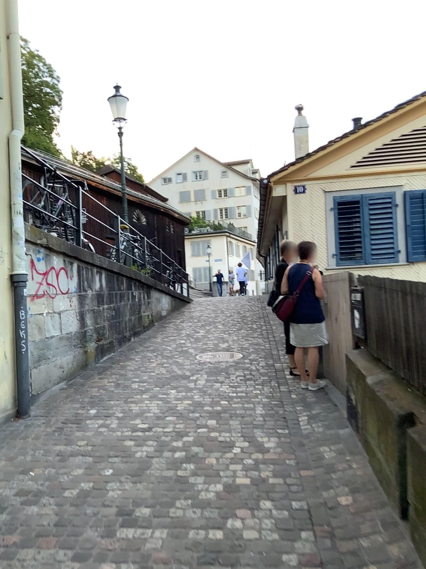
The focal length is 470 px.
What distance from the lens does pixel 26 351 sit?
15.3 ft

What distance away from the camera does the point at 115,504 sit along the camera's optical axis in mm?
2803

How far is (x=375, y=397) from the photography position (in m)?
2.83

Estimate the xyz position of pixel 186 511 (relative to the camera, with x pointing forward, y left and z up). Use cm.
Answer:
(272, 15, -134)

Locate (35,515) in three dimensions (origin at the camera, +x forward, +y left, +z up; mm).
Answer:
(2689, 1008, -1352)

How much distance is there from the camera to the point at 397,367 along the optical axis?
9.45 ft

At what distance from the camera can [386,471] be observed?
2.64 meters

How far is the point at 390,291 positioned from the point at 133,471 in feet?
6.82

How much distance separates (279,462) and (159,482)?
848 millimetres

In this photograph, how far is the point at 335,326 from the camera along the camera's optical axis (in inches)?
178

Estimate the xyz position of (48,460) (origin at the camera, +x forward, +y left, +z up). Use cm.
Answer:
(344, 119, -132)

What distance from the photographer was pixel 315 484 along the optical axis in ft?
9.66

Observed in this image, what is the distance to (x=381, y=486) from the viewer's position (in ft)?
9.09

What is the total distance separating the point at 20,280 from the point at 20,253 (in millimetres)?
258

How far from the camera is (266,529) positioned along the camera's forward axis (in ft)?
8.30
